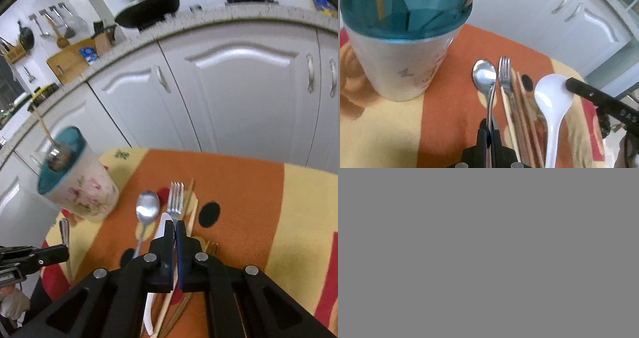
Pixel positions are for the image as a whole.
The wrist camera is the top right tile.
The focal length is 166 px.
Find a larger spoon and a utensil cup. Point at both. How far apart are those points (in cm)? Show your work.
Larger spoon: at (484, 77), depth: about 23.8 cm
Utensil cup: at (400, 60), depth: about 10.8 cm
Offset in the image plane: about 6.0 cm
Depth offset = 23.8 - 10.8 = 13.0 cm
Distance = sqrt(offset in the image plane^2 + depth offset^2) = sqrt(6.0^2 + 13.0^2) = 14.3 cm
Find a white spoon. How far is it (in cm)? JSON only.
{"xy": [552, 92], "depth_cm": 20.0}
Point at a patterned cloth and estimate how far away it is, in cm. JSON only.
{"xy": [382, 134], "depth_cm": 15.3}
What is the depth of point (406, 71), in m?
0.125
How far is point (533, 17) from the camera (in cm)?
56.8
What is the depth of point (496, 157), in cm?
9.0
